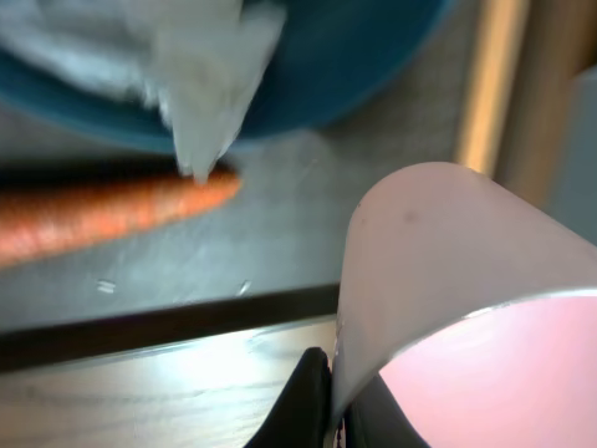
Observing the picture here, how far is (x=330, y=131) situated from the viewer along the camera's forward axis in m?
0.199

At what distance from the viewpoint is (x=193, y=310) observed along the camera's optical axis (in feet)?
0.699

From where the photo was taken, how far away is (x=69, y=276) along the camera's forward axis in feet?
0.616

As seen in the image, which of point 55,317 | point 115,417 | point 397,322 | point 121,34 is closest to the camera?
point 397,322

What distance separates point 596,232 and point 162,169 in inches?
9.71

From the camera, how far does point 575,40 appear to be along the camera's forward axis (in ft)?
0.739

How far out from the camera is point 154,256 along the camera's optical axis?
19.6cm

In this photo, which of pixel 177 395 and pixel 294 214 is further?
pixel 177 395

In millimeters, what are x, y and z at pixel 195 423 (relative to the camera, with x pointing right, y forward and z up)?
(-61, 245, -119)

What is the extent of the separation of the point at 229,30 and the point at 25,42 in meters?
0.059

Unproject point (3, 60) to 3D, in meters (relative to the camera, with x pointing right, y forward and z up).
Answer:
(-0.083, 0.121, 0.046)

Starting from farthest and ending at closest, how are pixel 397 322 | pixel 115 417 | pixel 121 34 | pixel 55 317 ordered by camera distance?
pixel 115 417, pixel 55 317, pixel 121 34, pixel 397 322

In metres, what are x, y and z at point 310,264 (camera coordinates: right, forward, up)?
(0.007, 0.225, -0.022)

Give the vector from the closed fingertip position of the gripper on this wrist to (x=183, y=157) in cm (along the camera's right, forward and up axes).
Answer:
(-4.2, 2.9, 5.4)

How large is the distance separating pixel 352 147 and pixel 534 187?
14.1 centimetres

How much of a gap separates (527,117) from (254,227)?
0.579ft

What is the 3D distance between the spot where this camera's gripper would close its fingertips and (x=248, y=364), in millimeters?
158

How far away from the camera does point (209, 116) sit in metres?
0.124

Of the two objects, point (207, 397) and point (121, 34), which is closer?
point (121, 34)

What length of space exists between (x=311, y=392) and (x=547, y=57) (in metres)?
0.245

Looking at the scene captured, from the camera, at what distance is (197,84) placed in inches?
4.88

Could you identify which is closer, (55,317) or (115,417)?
(55,317)

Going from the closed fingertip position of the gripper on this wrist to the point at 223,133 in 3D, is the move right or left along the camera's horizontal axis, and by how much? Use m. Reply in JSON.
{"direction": "left", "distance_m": 0.030}

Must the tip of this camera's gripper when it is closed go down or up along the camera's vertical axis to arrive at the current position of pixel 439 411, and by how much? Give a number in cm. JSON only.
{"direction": "down", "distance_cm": 2.1}

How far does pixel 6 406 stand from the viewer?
0.670ft

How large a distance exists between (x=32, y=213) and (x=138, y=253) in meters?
0.049

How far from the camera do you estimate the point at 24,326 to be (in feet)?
0.624
